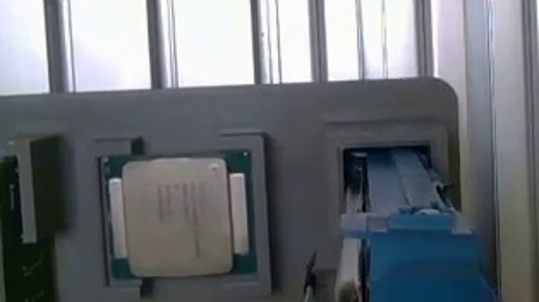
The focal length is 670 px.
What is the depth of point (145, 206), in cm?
23.6
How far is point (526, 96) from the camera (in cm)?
25.6
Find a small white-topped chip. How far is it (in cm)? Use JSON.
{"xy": [174, 196], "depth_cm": 23.5}
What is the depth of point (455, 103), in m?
0.25
